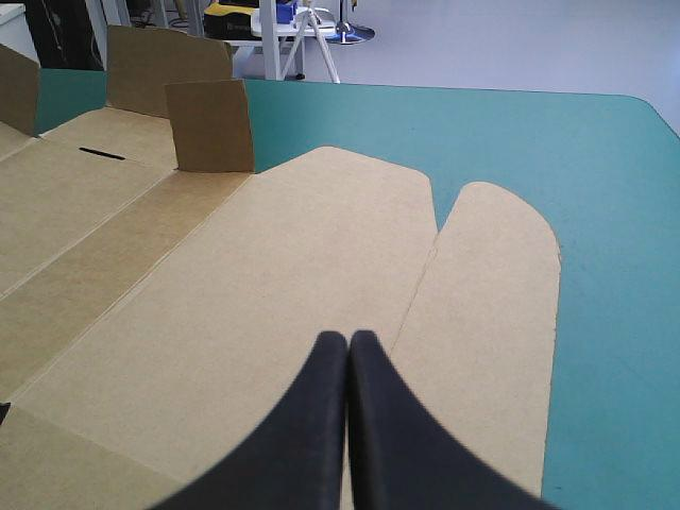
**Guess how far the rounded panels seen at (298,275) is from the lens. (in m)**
0.405 meters

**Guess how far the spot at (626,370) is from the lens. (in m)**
0.342 meters

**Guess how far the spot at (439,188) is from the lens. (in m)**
0.520 meters

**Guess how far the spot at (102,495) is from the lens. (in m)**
0.264 meters

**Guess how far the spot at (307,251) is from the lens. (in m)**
0.430 meters

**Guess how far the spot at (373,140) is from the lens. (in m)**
0.605 meters

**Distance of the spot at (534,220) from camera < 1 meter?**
Yes

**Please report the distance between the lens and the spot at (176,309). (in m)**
0.371 meters

